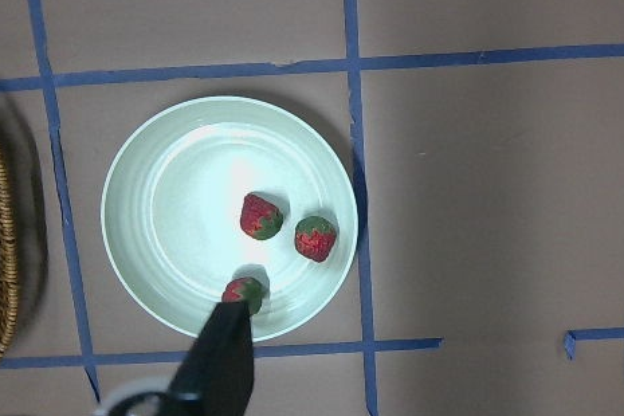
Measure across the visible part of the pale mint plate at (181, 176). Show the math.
Physical span ~ 19.7 cm
Opposite edges: (101, 209), (356, 225)
Apparent span = sqrt((356 - 101)**2 + (225 - 209)**2) = 256 px
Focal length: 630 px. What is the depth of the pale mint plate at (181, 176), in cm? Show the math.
Distance = focal length * physical span / apparent span = 630 * 19.7 / 256 = 48.5 cm
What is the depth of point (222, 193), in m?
0.499
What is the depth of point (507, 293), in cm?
52.1
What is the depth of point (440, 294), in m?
0.521
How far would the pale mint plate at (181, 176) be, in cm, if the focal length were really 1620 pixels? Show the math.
Distance = focal length * physical span / apparent span = 1620 * 19.7 / 256 = 124.7 cm
